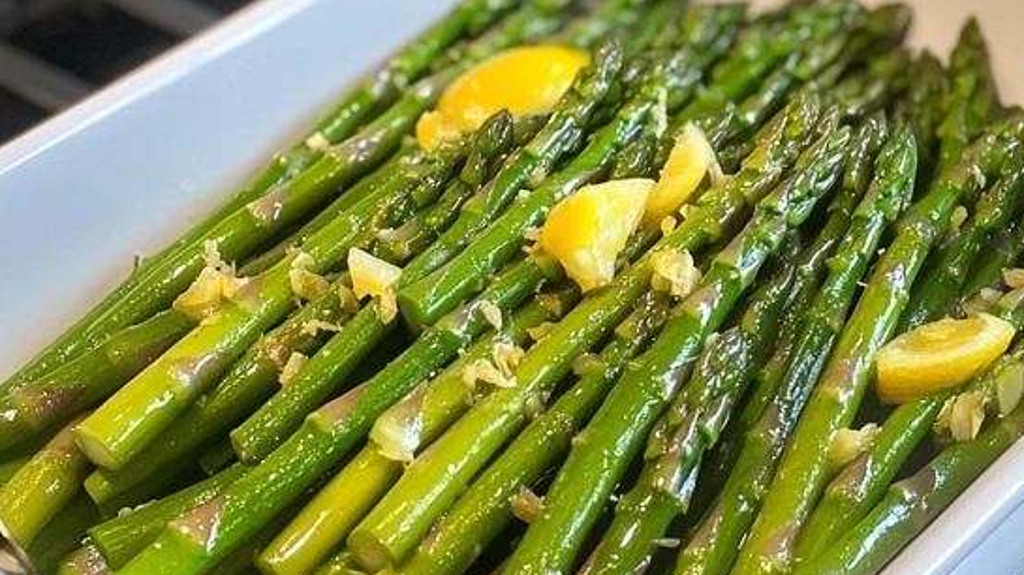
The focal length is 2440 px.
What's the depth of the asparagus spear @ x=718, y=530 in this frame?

44.6 centimetres

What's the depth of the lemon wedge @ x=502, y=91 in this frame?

55.3 centimetres

